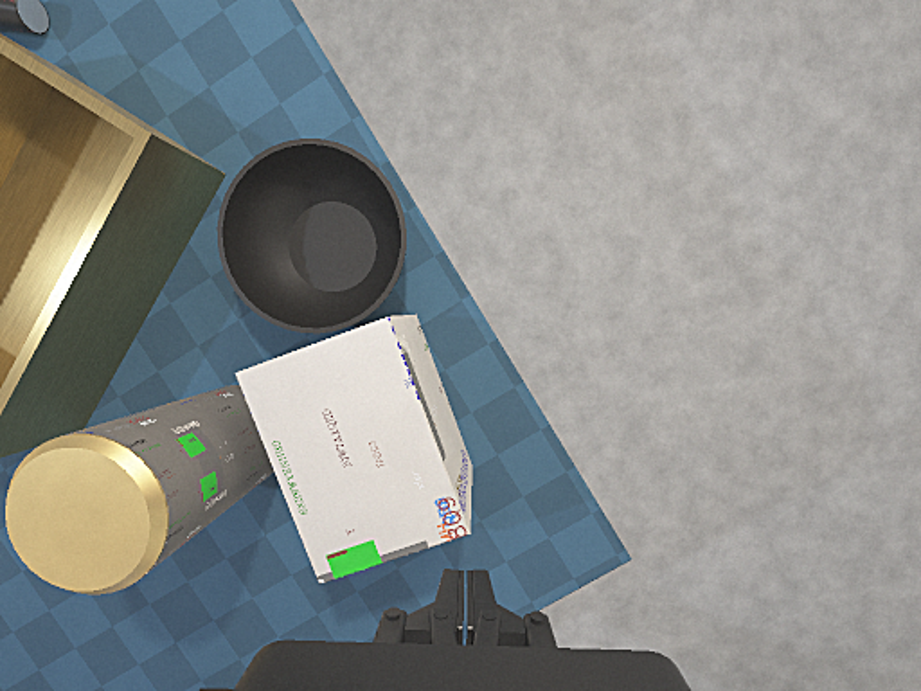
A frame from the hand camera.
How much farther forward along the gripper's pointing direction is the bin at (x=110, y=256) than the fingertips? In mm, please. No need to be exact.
72

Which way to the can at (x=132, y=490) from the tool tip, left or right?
left

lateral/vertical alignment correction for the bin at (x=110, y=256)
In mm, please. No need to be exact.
left 190 and up 133

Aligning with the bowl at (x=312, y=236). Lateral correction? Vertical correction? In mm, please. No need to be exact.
left 98 and up 151

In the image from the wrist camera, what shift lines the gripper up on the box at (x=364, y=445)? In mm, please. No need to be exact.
left 46 and up 43

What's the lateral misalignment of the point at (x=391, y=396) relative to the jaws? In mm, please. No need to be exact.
left 33

